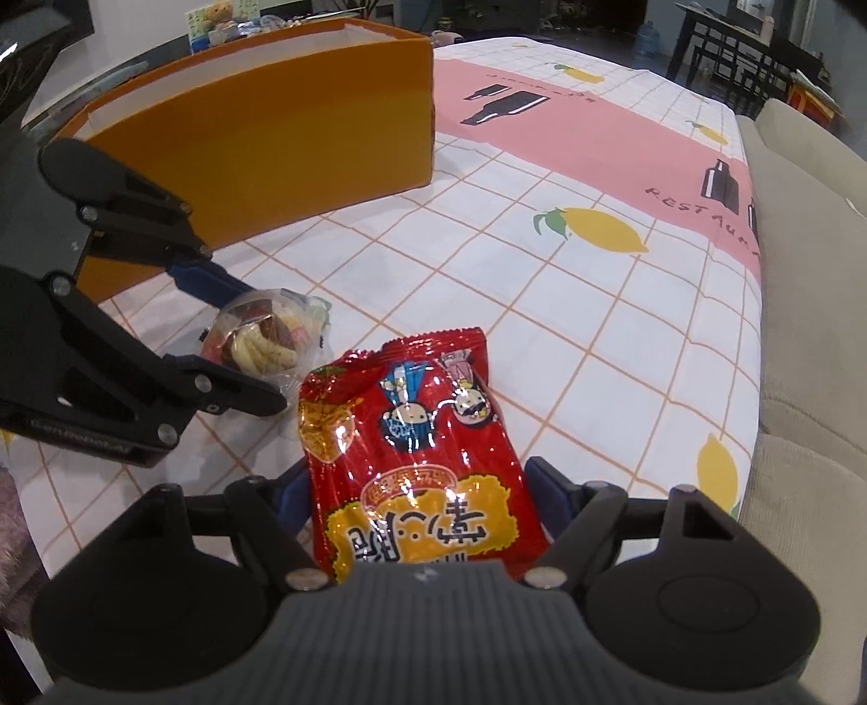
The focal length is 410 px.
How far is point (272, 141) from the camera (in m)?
0.205
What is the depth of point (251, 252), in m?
0.243
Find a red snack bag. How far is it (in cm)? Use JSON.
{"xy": [416, 475], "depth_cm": 12.1}
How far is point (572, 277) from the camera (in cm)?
22.7
